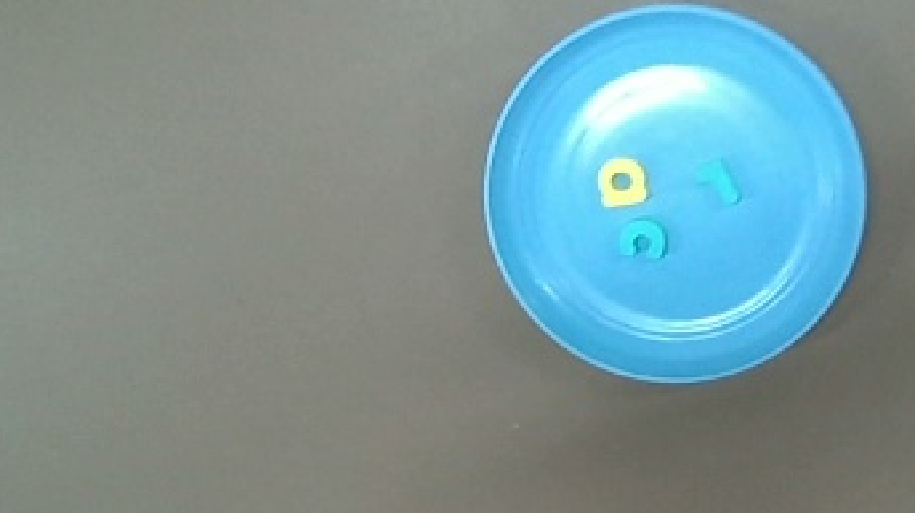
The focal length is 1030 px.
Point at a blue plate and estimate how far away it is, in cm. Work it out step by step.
Position in the image: (676, 158)
Endpoints: (485, 194), (865, 194)
Size in pixels = 865 − 485 = 380 px
Physical size ≈ 19.8 cm
Distance from the camera = focal length × physical size ÷ size in pixels = 1030 × 19.8 ÷ 380 = 53.7 cm
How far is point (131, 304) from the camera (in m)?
0.601
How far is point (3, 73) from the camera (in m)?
0.582
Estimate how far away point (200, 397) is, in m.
0.607
